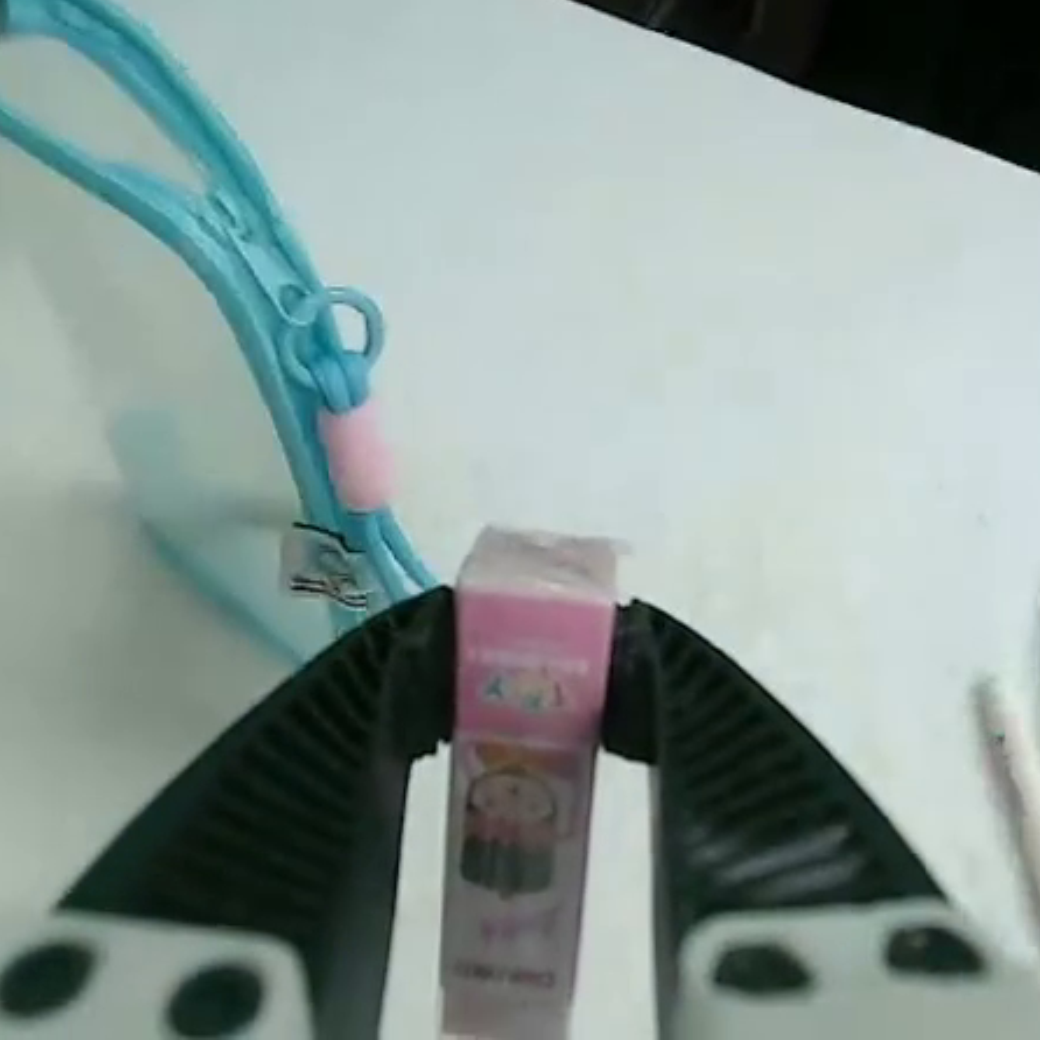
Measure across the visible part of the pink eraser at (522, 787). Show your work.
Actual span: about 1.8 cm
Edges: (450, 784), (590, 791)
Span in the image = sqrt((590 - 450)^2 + (791 - 784)^2) = 140 px
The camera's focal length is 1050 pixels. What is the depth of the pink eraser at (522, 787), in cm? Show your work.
Depth = focal length * actual span / span in the image = 1050 * 1.8 / 140 = 13.5 cm
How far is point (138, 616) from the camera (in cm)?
38.3
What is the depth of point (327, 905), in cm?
8.4
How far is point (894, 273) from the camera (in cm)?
46.6
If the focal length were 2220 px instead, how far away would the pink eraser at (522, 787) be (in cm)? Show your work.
Depth = focal length * actual span / span in the image = 2220 * 1.8 / 140 = 28.5 cm
